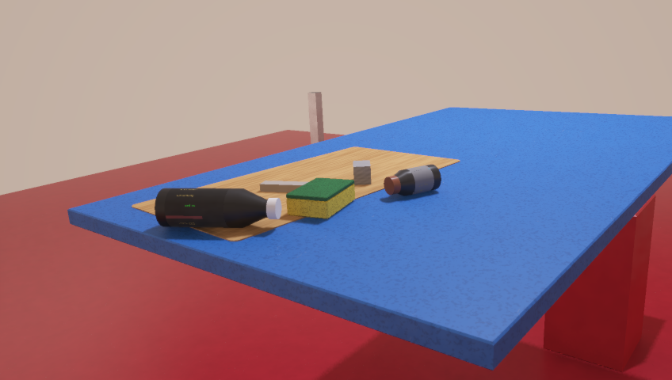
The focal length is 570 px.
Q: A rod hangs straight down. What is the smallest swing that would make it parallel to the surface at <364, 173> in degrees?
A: 0
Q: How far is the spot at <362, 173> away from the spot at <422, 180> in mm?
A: 126
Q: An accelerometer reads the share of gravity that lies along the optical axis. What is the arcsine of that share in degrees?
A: 15
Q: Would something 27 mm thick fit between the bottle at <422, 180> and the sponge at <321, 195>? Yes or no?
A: yes
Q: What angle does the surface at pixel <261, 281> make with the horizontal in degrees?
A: 90
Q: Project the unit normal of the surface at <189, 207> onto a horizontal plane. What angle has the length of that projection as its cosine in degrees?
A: 17
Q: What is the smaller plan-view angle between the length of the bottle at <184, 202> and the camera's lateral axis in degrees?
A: 11
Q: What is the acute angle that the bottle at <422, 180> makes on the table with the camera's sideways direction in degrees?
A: 29
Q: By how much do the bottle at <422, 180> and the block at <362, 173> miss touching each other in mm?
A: 69
